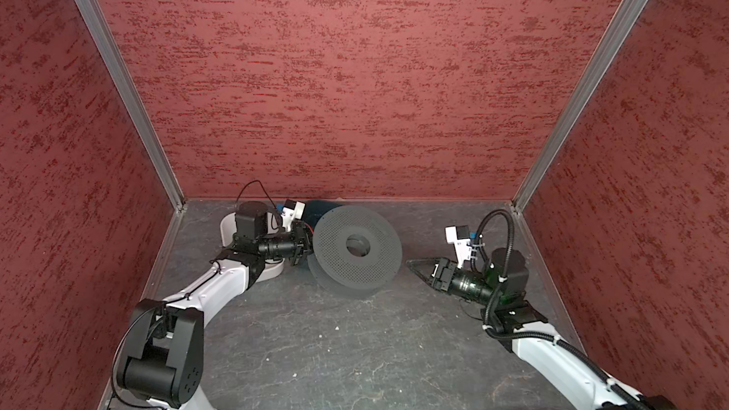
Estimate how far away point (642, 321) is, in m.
0.780
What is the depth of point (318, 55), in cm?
87.6
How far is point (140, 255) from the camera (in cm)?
105.5
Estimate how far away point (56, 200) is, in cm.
72.8
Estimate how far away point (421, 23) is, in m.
0.819
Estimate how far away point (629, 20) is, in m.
0.801
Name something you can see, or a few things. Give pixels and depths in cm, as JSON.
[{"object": "black cable spool", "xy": [355, 256], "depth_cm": 74.4}]
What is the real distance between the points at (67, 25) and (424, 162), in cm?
95.9
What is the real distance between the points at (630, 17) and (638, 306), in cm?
64.4
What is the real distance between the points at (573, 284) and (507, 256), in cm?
56.6
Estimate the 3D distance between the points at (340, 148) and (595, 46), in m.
0.684
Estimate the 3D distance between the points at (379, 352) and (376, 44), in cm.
75.6
